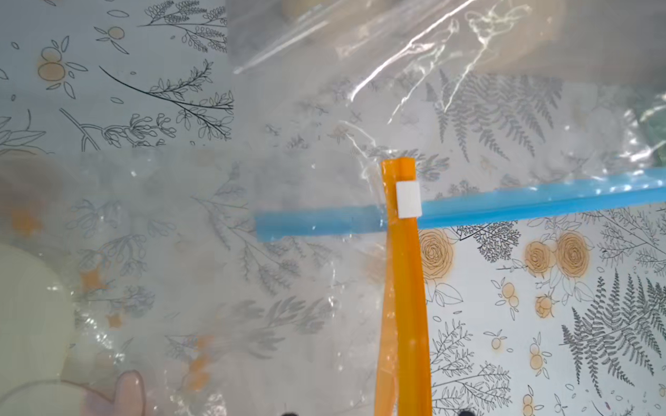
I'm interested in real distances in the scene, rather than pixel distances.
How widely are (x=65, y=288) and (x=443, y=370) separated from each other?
0.814ft

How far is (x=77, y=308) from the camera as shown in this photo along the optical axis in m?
0.216

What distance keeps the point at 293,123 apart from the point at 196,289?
0.123 m

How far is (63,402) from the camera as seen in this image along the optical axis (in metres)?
0.207

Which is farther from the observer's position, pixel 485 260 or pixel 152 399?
pixel 485 260

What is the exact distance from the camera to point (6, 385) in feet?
0.666

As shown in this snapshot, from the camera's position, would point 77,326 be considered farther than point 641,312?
No

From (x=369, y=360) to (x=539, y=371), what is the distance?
0.152 meters

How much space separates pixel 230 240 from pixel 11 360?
0.403 feet

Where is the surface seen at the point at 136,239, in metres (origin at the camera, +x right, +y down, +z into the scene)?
(-0.116, 0.019, 0.229)

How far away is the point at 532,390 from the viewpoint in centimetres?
27.1

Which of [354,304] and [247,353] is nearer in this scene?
[247,353]

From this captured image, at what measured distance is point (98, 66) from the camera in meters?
0.241

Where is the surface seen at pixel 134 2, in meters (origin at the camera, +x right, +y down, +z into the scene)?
(-0.126, -0.124, 0.253)

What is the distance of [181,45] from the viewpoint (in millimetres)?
255

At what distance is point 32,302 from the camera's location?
0.696 ft

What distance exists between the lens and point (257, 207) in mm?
248
